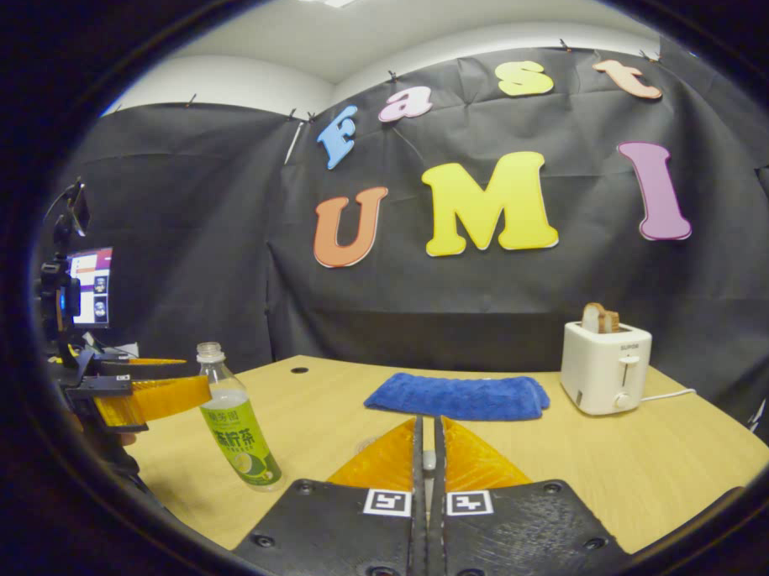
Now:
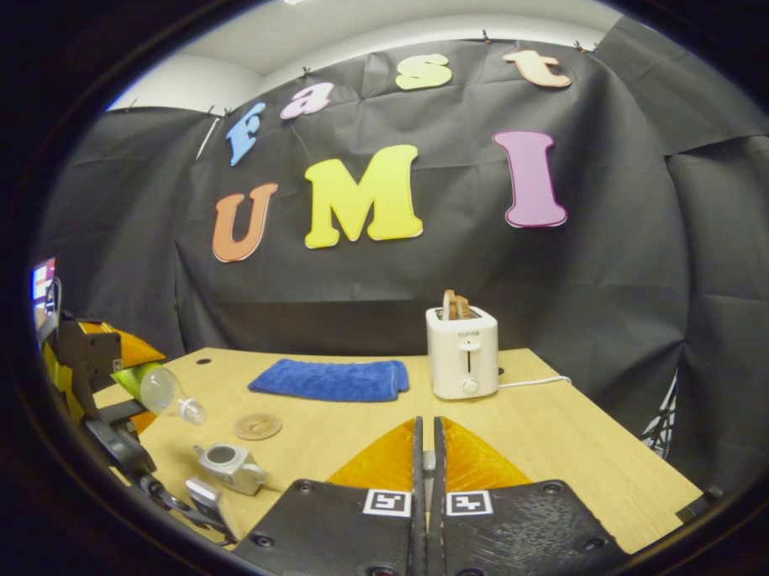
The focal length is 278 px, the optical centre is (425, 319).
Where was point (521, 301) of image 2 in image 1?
[650, 315]
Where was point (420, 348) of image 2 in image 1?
[552, 363]
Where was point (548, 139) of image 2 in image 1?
[665, 151]
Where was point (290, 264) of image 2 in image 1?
[407, 271]
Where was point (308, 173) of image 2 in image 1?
[424, 177]
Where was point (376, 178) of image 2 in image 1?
[504, 184]
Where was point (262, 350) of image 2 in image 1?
[371, 362]
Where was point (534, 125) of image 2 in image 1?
[648, 136]
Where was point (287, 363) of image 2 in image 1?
[405, 377]
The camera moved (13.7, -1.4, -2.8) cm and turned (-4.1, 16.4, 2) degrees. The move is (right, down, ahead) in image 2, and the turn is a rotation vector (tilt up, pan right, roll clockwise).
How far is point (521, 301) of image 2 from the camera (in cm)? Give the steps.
In image 1: (650, 315)
Lens distortion: too large to triangulate
Depth: about 65.6 cm
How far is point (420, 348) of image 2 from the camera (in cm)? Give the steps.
In image 1: (552, 363)
Lens distortion: too large to triangulate
Depth: about 74.4 cm
